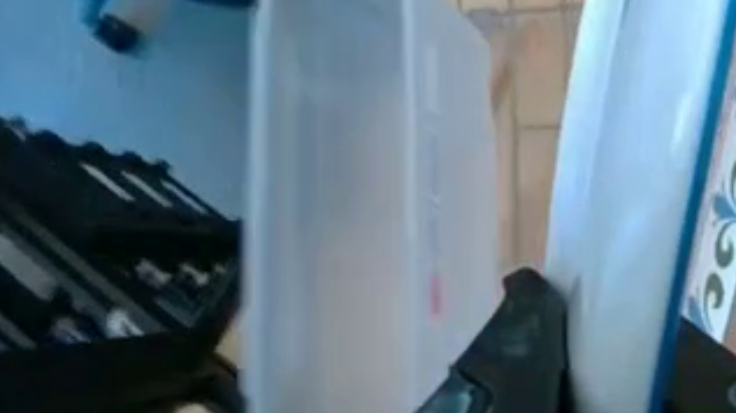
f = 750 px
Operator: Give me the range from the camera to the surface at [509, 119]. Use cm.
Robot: 38.4
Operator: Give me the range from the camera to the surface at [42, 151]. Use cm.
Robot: 49.2
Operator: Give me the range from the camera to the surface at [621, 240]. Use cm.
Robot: 7.2
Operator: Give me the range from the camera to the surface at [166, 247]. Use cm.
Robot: 47.0
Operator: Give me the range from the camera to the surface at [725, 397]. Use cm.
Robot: 6.4
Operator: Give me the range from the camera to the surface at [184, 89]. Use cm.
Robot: 134.5
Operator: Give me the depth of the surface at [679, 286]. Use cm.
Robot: 6.9
